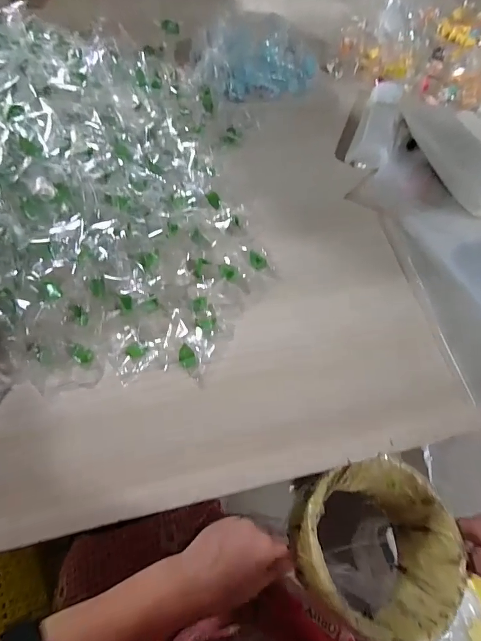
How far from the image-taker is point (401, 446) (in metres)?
0.412

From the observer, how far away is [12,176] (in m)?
0.440

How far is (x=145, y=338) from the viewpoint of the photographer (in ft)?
1.438

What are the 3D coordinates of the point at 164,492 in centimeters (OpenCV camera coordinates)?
(-9.1, 20.7, 42.6)

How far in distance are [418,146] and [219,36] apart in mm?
403

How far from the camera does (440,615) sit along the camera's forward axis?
364mm

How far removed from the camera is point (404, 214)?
0.577m

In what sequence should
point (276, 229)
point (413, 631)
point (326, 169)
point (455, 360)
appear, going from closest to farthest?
point (413, 631) → point (455, 360) → point (276, 229) → point (326, 169)

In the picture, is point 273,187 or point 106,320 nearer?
point 106,320

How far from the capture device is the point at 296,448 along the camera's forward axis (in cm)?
46.7

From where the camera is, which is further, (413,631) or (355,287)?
(355,287)

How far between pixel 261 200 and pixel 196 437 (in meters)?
0.365

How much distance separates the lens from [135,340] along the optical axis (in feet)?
1.417

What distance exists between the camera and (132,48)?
2.220ft

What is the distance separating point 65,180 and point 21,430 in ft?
1.003

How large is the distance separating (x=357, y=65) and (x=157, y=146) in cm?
48.5

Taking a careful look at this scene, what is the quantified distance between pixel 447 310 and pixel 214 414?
34.2 cm

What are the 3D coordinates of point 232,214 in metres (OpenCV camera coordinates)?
(-0.013, -0.156, 0.546)

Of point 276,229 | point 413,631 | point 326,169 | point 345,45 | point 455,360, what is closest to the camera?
point 413,631

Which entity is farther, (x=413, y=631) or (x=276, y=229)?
(x=276, y=229)

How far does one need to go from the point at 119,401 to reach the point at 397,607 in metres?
0.387

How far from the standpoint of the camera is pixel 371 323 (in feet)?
1.605

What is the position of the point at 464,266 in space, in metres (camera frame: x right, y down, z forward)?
(0.322, -0.077, 0.536)
